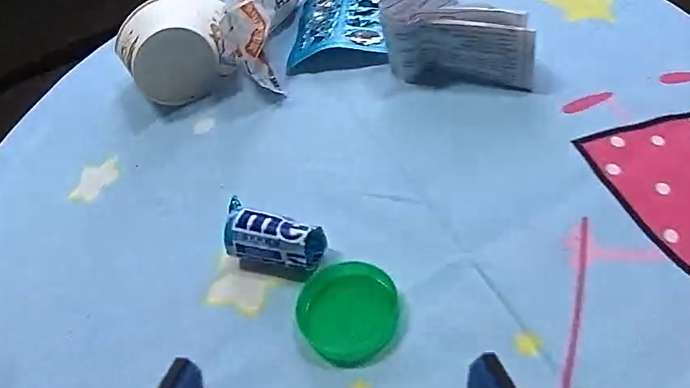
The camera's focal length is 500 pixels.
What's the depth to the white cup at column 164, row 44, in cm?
about 25.8 centimeters
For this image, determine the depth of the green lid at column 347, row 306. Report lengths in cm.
about 18.0 centimeters
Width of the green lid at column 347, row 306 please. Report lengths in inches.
about 1.5 inches
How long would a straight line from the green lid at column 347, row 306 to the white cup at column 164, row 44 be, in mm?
about 189 millimeters
